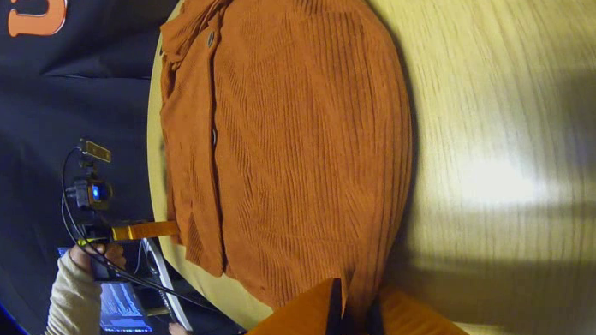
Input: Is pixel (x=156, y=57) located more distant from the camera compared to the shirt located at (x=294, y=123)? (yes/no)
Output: yes
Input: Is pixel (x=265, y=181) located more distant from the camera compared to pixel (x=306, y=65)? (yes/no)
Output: yes
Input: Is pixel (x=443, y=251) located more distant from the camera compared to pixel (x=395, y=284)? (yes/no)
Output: no
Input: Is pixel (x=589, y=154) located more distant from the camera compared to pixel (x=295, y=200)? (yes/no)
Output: no
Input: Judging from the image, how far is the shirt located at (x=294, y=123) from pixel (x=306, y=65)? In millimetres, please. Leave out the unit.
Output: 43
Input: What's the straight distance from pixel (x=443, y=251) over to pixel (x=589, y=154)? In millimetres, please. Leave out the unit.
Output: 81
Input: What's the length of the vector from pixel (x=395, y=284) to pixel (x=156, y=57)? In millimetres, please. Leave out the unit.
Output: 894
